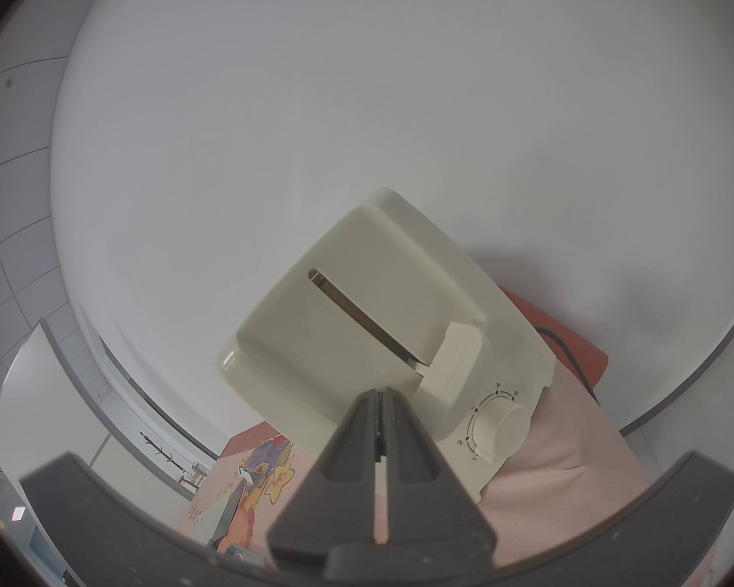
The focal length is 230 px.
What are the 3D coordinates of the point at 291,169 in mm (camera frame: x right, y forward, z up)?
(-94, 246, 149)

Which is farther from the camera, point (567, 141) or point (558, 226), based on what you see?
point (558, 226)

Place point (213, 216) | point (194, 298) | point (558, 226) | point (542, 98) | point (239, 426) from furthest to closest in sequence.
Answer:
point (239, 426) > point (194, 298) > point (213, 216) > point (558, 226) > point (542, 98)

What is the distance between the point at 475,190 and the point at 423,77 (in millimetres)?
130

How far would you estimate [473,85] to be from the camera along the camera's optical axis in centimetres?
15.3

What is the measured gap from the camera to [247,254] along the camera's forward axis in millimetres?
326

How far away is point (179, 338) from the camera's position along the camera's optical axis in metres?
0.543

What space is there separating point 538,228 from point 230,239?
16.73 inches

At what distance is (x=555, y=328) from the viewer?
0.240 m

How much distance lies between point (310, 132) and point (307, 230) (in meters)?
0.119

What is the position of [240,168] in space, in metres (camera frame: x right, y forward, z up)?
(-0.175, 0.259, 0.166)

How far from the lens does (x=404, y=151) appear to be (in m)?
0.207

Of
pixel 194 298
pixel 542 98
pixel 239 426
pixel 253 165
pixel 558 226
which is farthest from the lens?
pixel 239 426

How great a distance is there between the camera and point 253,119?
22.2cm

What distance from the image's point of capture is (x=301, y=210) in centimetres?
27.0

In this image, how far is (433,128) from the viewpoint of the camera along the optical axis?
0.615ft

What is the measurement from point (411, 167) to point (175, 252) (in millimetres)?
466

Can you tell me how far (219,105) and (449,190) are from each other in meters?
0.327

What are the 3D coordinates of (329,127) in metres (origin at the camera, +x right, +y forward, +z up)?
(-0.044, 0.210, 0.181)

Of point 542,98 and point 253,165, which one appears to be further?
point 253,165

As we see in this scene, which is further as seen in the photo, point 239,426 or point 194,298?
point 239,426

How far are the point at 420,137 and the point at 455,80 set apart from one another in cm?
7.1

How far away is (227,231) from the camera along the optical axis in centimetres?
31.6
